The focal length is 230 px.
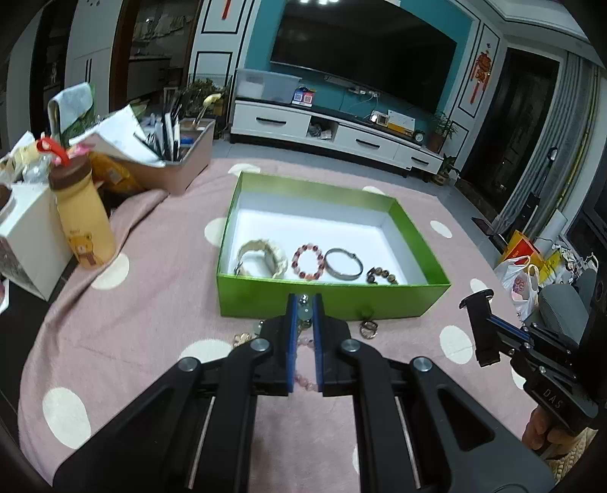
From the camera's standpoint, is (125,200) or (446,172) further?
(446,172)

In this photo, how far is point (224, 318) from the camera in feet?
0.77

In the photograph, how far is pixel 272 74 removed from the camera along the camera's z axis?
54.64 inches

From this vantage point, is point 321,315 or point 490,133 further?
point 490,133

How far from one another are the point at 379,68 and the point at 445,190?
60.69 inches

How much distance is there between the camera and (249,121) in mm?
1614

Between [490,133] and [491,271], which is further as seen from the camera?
[490,133]

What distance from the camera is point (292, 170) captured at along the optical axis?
0.53 metres

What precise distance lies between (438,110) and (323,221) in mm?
2419

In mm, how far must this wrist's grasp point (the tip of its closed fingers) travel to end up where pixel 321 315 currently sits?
32

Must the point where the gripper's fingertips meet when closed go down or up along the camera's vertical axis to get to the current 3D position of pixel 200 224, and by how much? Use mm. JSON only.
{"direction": "up", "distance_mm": 59}

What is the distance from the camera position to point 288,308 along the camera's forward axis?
0.348ft

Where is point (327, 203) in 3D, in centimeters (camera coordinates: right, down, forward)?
(4.1, -6.4, 39.5)

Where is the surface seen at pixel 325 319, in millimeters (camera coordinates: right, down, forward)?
(10, 34, 97)

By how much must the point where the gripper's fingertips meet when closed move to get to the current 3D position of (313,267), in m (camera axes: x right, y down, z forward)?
(0.015, 0.003, 0.194)

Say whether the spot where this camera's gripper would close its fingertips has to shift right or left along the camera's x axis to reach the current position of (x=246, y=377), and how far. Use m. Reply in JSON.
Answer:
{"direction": "left", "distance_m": 0.018}

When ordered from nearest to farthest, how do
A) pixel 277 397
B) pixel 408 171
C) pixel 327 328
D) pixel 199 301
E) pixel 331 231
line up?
pixel 327 328, pixel 277 397, pixel 199 301, pixel 331 231, pixel 408 171

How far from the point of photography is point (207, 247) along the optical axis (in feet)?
1.00

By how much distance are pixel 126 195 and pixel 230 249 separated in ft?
0.79

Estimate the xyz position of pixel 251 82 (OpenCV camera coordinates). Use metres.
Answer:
(-0.386, -1.178, 1.427)

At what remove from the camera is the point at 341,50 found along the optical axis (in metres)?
1.46

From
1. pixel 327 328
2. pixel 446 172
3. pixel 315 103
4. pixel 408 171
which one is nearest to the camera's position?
pixel 327 328

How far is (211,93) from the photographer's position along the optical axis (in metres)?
1.49

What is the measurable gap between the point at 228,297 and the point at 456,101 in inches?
110.99

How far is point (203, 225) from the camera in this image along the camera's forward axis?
337 mm

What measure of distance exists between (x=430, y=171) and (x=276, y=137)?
1.58m

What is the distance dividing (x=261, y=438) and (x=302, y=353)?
104 millimetres
